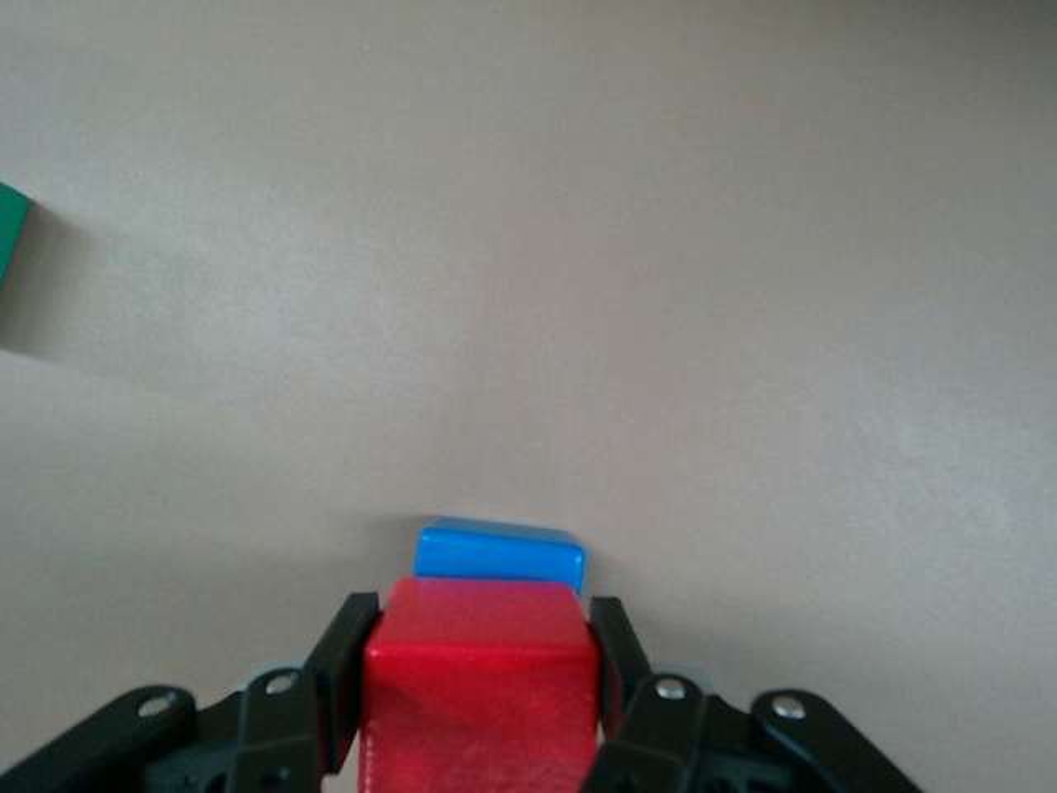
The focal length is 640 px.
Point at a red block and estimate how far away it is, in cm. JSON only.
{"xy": [481, 696], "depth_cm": 13.5}
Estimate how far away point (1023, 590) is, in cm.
24.1
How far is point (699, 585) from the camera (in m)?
0.235
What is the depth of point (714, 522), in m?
0.237
